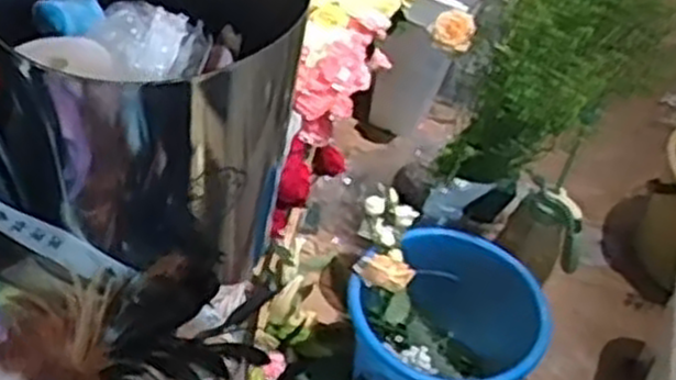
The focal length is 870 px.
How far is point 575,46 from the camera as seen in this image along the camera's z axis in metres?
1.505

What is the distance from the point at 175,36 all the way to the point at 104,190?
143 mm

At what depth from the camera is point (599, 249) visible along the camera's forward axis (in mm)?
2172

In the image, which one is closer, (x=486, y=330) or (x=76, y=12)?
(x=76, y=12)

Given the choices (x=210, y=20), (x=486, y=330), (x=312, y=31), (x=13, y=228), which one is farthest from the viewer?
(x=486, y=330)

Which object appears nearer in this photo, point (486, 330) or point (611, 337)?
point (486, 330)

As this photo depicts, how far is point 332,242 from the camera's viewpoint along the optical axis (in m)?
1.971

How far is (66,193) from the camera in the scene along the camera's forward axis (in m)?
0.689

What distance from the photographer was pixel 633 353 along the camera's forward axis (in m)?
1.918

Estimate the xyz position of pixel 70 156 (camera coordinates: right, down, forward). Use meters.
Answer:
(-0.217, -0.028, 0.691)

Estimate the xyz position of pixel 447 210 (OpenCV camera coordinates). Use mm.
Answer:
(203, 39, 1692)

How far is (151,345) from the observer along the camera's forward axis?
63.3cm

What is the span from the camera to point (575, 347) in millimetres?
1887

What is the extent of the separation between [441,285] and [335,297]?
0.278m

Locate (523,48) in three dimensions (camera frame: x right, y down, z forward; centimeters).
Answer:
(31.4, -24.3, 156.5)

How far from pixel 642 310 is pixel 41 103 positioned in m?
1.682

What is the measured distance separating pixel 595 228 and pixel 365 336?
98.6 cm

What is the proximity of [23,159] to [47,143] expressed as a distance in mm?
36

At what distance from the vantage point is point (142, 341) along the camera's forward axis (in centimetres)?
63.1

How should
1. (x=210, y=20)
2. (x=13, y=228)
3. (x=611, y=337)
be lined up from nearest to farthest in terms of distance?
(x=13, y=228) → (x=210, y=20) → (x=611, y=337)

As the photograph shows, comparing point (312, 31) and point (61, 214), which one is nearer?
point (61, 214)

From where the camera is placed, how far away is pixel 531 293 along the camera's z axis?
1642mm

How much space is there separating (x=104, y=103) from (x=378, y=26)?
3.152 ft
